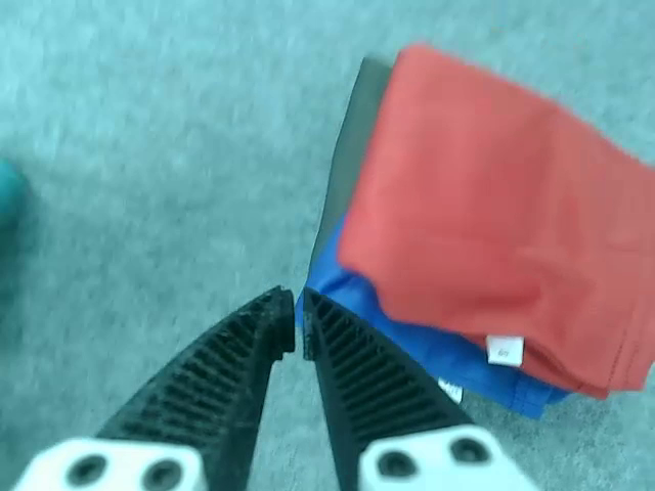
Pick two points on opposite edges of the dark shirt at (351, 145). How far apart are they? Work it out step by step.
True size ~ 13.0 cm
Edges: (315, 264), (378, 59)
Size in pixels = sqrt((378 - 315)**2 + (264 - 59)**2) = 214 px
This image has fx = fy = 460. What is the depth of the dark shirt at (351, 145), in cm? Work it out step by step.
Depth = focal length * true size / size in pixels = 460 * 13.0 / 214 = 27.9 cm
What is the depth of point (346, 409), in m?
0.09
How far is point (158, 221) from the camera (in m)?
0.28
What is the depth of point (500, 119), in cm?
24.9
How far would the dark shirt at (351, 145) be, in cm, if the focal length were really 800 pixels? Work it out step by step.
Depth = focal length * true size / size in pixels = 800 * 13.0 / 214 = 48.6 cm
